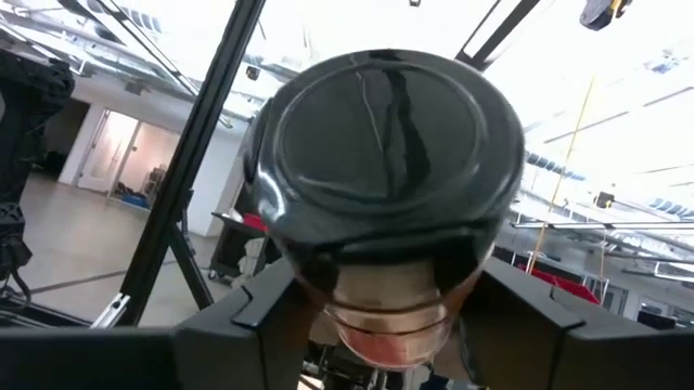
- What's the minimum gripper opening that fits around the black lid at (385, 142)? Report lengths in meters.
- 0.051 m.
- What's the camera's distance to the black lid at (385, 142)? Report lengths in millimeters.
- 65 mm.
